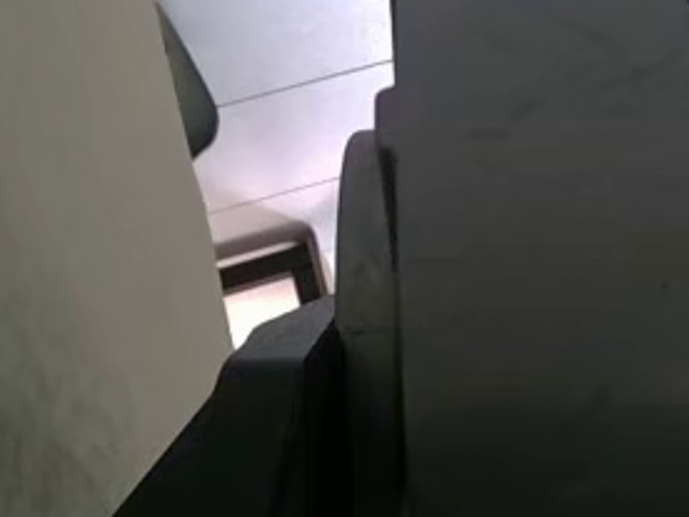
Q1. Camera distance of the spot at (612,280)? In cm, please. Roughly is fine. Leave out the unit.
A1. 8

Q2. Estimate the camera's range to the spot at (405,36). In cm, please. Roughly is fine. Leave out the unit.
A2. 10

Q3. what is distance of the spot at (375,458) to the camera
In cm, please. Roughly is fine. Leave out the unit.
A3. 8

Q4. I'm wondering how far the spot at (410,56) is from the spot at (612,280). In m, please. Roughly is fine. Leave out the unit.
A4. 0.03

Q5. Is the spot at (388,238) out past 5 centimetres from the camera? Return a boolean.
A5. True

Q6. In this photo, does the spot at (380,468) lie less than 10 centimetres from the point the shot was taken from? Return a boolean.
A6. True

